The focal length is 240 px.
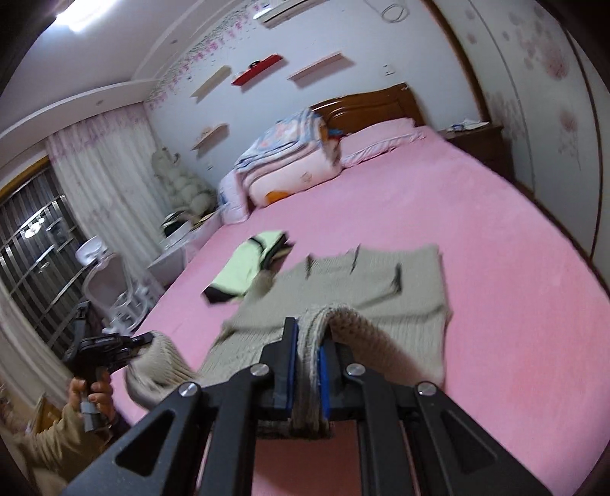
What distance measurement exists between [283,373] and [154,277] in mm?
2170

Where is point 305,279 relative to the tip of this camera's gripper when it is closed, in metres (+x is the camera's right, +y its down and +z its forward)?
(-0.004, 0.003, 0.471)

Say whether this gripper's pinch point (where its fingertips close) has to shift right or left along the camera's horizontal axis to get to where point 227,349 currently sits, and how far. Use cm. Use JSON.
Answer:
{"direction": "left", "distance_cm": 18.3}

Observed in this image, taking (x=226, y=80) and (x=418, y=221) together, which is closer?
(x=418, y=221)

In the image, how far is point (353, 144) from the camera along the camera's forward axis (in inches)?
58.81

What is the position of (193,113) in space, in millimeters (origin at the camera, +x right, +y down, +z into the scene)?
(-1224, -1628, 1912)

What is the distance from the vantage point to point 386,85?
1.384m

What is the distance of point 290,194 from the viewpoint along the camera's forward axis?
4.861 ft

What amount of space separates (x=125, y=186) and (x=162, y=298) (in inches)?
58.02

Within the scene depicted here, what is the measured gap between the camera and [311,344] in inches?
3.82

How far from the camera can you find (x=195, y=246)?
1.548 meters

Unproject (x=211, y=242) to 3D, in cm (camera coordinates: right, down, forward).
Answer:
(-67.3, -15.2, 155.7)

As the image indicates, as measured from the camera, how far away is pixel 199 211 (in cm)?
192.6

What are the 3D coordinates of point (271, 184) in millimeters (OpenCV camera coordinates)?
(-235, -531, 1485)

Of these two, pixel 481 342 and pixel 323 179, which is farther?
pixel 323 179

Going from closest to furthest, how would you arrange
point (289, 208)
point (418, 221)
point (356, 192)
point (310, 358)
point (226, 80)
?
point (310, 358), point (418, 221), point (356, 192), point (289, 208), point (226, 80)

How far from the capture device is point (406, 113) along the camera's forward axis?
4.555 ft

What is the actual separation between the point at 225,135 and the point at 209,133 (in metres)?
0.170

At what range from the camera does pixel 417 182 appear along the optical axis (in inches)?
30.39

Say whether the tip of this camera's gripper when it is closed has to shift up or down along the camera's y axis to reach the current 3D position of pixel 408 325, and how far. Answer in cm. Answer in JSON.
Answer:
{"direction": "down", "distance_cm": 5.8}

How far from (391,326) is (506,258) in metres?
0.260

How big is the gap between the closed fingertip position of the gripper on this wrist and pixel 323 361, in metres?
0.041

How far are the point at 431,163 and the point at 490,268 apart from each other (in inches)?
28.57

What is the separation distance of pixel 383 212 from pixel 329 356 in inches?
27.17

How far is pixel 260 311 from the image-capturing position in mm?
561

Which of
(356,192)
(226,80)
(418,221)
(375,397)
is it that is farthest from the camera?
(226,80)

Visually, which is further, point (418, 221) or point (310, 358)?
point (418, 221)
